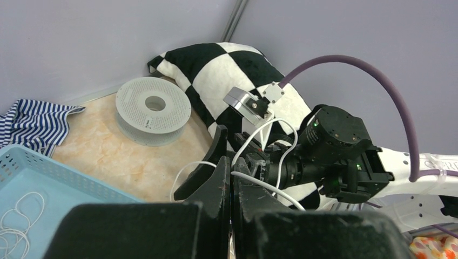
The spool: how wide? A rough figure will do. 8 inches
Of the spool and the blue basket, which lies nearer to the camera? the blue basket
